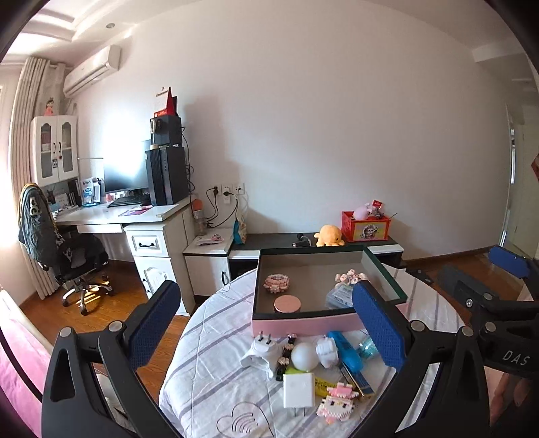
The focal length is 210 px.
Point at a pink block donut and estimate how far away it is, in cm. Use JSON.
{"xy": [276, 282], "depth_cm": 42.2}
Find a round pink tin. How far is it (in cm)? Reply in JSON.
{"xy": [286, 304], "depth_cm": 32.3}
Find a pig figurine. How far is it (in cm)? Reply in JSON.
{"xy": [350, 277], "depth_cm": 40.3}
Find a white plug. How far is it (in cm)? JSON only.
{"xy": [264, 347], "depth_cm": 24.4}
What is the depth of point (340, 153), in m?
1.380
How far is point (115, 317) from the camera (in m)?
1.143
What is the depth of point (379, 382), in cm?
19.5
